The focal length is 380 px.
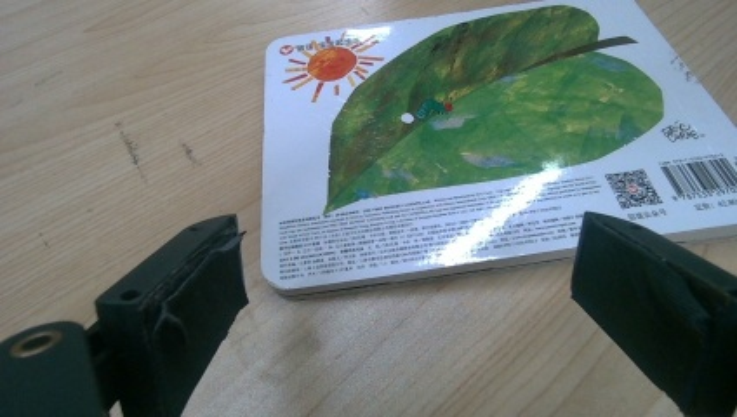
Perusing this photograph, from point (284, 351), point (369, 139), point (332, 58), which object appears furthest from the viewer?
point (332, 58)

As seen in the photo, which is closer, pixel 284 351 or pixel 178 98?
pixel 284 351

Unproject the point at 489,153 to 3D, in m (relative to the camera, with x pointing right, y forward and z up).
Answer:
(0.046, 0.144, 0.021)

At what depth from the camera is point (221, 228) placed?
0.083 meters

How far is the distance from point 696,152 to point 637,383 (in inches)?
3.42

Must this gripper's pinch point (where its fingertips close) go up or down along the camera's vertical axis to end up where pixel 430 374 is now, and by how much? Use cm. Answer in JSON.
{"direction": "down", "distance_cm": 4.5}

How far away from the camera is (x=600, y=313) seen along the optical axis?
3.35 inches

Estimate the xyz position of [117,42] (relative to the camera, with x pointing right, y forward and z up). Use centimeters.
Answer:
(-13.9, 20.6, 9.2)

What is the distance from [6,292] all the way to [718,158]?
26.6 cm

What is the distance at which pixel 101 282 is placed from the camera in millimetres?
139

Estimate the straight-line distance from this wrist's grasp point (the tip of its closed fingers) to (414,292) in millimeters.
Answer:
30

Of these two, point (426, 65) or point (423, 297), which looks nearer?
point (423, 297)

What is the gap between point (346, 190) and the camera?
0.141 meters

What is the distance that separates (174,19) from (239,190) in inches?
5.07

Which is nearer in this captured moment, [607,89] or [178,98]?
[607,89]

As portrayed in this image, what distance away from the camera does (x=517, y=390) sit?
11.7cm

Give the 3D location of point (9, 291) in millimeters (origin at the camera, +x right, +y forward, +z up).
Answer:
(-133, 139, -31)

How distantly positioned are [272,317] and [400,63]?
0.398ft

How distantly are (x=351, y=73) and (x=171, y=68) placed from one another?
0.322 feet

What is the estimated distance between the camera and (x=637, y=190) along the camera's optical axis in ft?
0.436

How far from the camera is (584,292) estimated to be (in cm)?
9.0

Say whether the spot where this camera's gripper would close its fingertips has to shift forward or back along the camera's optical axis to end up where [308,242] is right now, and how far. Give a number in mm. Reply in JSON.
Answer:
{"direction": "forward", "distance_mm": 19}

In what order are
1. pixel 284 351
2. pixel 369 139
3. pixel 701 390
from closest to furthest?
pixel 701 390
pixel 284 351
pixel 369 139

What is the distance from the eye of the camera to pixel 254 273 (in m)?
0.139

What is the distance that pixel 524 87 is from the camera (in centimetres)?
15.9

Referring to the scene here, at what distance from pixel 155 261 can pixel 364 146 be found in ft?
0.313

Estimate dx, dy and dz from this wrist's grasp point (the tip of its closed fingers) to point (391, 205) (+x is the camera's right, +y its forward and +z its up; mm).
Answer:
(-1, 24, 9)
